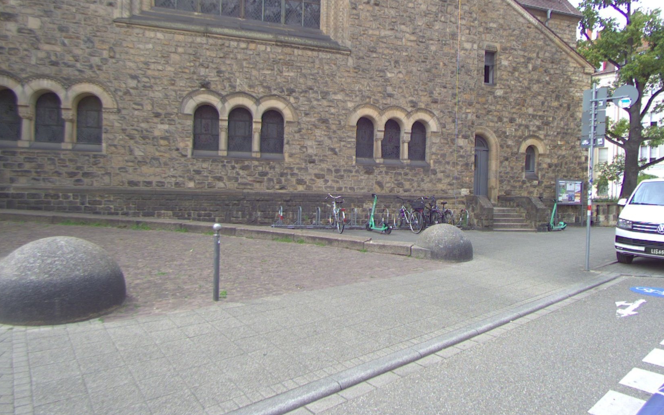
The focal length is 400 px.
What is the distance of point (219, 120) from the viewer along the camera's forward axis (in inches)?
498

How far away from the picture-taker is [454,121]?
14.5 m

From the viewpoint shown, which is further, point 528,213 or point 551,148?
point 551,148

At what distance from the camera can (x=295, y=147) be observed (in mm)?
13189

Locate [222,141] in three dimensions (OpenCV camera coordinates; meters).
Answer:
(-3.44, -2.01, 12.72)

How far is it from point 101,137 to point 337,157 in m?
7.12

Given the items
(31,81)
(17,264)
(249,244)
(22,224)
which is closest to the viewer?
(17,264)

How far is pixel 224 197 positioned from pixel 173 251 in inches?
208

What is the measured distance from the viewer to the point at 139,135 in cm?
1204

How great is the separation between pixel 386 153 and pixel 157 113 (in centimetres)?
761

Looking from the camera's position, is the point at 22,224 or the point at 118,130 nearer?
the point at 22,224

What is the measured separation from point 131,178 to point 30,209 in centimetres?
254

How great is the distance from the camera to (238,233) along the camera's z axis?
981 cm

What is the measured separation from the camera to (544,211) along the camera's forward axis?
14164 mm

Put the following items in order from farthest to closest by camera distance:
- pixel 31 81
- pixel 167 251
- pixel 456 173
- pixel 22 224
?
pixel 456 173, pixel 31 81, pixel 22 224, pixel 167 251

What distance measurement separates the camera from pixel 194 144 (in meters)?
12.8

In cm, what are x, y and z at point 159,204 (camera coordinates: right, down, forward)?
(-512, -9, 1217)

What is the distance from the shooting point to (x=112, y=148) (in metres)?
11.9

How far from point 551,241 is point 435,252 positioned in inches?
201

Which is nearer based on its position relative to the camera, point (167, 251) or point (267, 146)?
point (167, 251)

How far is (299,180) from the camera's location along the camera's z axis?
13.3m

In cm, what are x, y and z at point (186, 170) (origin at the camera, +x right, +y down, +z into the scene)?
(-445, -110, 1242)

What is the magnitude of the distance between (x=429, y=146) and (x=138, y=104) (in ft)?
31.7
